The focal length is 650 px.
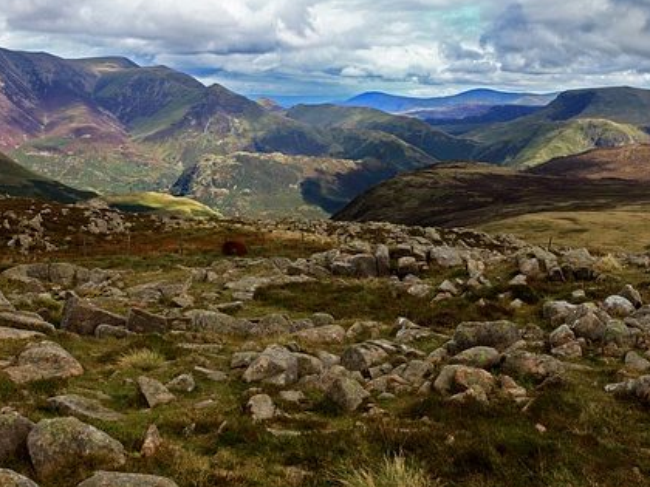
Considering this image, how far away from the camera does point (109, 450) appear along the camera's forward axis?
11.9 metres

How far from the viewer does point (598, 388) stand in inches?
698

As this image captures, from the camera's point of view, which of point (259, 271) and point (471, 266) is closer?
point (471, 266)

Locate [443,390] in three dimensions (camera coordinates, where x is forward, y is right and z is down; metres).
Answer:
(17.27, 3.11, 3.87)

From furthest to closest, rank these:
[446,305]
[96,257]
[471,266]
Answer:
[96,257]
[471,266]
[446,305]

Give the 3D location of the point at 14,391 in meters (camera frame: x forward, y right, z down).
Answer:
(15.87, -7.65, 3.66)

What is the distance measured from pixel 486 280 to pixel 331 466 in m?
23.1

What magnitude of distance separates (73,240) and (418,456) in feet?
199

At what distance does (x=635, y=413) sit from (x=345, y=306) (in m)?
18.3

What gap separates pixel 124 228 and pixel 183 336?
188 ft

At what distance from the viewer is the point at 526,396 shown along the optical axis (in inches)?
652

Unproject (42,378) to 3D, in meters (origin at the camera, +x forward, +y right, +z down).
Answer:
(17.15, -7.52, 3.58)

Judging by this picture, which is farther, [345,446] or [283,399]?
[283,399]

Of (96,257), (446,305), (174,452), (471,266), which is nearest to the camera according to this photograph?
(174,452)

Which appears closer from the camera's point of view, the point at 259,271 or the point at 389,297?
the point at 389,297

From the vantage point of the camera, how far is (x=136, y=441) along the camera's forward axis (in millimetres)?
13130

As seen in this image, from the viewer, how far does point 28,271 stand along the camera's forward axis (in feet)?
134

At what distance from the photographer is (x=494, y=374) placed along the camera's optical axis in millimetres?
18585

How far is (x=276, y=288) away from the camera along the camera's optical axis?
36988 mm

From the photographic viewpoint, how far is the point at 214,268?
4657 centimetres

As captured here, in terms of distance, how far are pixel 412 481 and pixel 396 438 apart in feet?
8.64

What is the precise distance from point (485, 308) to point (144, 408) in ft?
58.4

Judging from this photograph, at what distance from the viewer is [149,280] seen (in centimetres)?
4181
